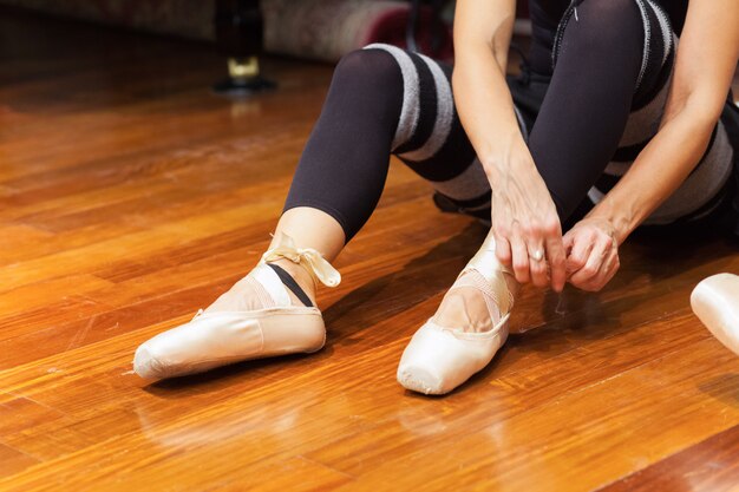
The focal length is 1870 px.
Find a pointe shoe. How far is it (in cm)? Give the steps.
Pixel: (244, 325)
Edge pixels: (138, 374), (339, 275)
Span in pixels = sqrt((339 - 138)^2 + (374 - 275)^2) = 224 px
Real span ≈ 25.0 cm
Depth = focal length * real span / span in pixels = 1870 * 25.0 / 224 = 208.7 cm
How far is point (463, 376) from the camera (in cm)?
206.3
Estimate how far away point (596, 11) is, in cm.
216.9
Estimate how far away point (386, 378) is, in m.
2.11
